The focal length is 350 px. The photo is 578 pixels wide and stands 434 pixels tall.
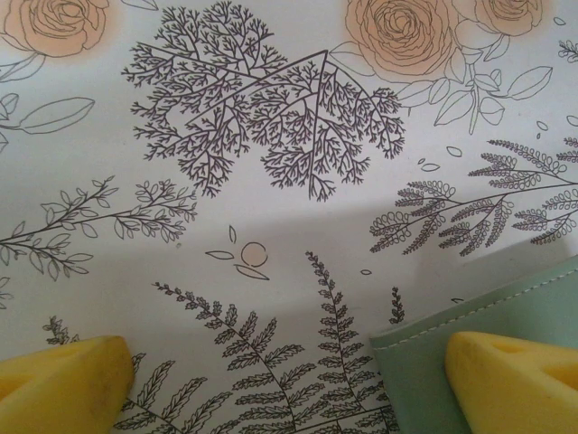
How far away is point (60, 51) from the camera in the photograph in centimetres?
10.1

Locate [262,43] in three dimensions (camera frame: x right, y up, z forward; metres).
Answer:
(-0.009, 0.054, 0.109)

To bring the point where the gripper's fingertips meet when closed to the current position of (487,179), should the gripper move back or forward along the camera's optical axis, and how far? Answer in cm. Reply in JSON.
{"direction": "forward", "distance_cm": 2.0}

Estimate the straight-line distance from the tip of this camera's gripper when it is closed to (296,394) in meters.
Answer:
0.016

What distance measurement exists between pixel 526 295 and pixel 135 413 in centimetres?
11.1

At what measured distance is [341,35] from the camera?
0.370 feet

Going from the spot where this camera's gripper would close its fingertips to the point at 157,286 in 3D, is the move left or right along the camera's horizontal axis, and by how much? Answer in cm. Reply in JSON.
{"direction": "left", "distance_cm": 3.9}

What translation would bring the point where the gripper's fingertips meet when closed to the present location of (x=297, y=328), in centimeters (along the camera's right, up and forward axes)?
(0.0, 0.3, 0.7)

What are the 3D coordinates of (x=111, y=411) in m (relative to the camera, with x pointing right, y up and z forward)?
(-0.044, -0.048, 0.085)

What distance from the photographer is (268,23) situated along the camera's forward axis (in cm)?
11.0

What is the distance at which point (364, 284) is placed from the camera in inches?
4.12

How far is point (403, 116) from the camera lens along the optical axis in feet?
0.369

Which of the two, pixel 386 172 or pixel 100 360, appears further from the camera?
pixel 386 172

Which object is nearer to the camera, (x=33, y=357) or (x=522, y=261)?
(x=33, y=357)

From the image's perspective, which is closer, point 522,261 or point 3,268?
point 3,268

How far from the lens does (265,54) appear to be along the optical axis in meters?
0.109

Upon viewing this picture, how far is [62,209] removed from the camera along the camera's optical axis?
0.096 meters

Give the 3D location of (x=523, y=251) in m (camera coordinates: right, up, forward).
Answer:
(0.075, -0.011, 0.113)

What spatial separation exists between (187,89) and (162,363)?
0.078 m

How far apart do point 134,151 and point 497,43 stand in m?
0.125

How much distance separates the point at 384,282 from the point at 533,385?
1.80 inches

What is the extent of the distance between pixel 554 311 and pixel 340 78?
0.092 meters

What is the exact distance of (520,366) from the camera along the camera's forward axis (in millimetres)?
70

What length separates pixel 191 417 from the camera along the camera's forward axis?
0.310 ft

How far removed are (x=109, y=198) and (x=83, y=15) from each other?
55mm
